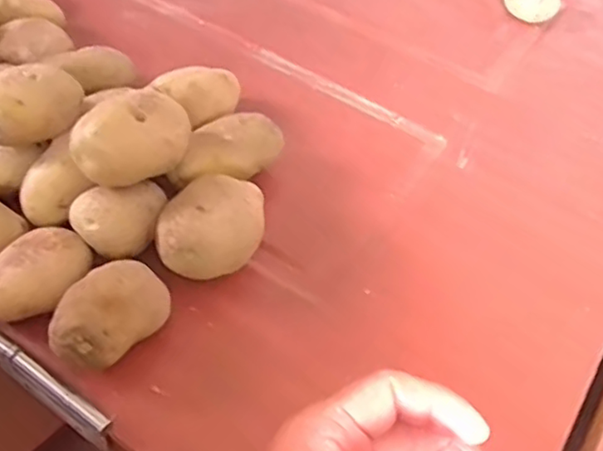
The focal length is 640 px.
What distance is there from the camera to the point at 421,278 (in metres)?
0.454

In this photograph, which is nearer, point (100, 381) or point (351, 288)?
point (100, 381)

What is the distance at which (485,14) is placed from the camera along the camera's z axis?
659 mm

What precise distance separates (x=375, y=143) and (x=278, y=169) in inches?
3.53

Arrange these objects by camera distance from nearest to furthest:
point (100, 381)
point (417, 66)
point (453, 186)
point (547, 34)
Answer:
1. point (100, 381)
2. point (453, 186)
3. point (417, 66)
4. point (547, 34)

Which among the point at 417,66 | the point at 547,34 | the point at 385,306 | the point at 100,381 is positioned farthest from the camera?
the point at 547,34

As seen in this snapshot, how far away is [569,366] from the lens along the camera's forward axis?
41.4 cm

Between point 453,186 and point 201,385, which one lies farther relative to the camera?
point 453,186

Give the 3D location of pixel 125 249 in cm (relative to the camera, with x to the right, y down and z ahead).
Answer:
(-11.3, 1.5, 41.3)

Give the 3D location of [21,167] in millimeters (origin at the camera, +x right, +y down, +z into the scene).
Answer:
(-194, -40, 441)

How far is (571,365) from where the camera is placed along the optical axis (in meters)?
0.414

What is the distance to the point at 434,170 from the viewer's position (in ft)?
1.695

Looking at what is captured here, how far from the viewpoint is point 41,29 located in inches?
20.31

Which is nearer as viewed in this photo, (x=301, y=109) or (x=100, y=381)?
(x=100, y=381)

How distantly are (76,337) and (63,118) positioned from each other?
165 mm

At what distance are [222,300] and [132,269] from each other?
64 millimetres

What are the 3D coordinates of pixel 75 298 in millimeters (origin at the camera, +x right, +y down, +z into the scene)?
(-129, 41, 364)

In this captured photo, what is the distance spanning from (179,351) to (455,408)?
0.207m

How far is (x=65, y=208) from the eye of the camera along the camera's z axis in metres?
0.421

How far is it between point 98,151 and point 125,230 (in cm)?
5.4

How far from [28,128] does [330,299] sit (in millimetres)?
232

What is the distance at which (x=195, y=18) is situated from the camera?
0.631 meters

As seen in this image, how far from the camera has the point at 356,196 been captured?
0.491 m
